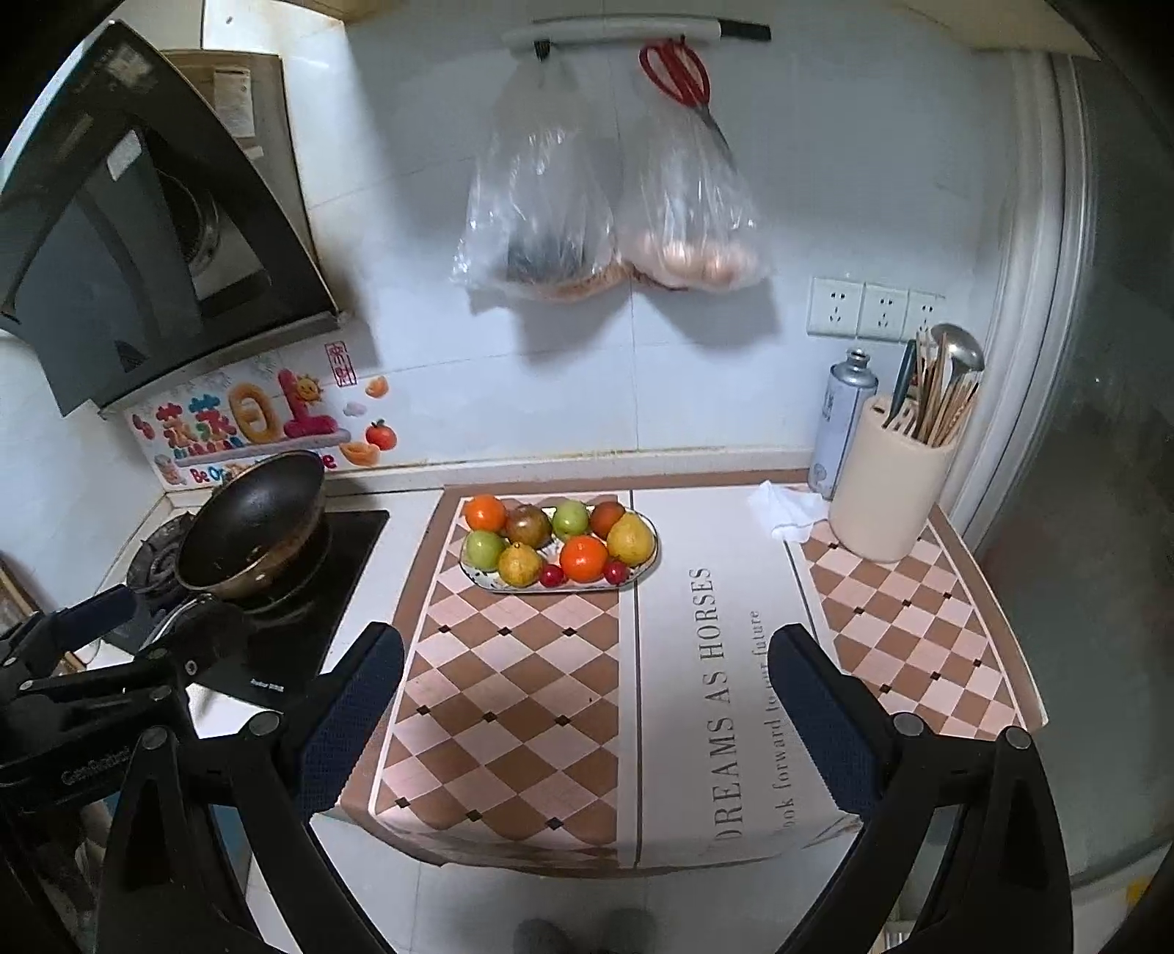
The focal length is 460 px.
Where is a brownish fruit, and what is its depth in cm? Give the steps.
Position in the image: (529, 525)
Edges: (507, 519), (551, 531)
Size in the image = √((551 - 507)² + (531 - 519)²) = 46 px
Physical size ≈ 6.3 cm
Distance = focal length · physical size / size in the image = 460 · 6.3 / 46 = 63.0 cm
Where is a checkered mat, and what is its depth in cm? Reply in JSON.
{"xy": [514, 698], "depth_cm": 48.1}
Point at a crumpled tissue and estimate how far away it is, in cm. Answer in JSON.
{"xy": [786, 511], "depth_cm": 65.6}
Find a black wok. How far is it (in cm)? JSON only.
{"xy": [254, 522], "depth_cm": 65.2}
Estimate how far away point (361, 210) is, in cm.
48.2
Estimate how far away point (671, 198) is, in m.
0.413
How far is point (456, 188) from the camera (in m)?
0.476
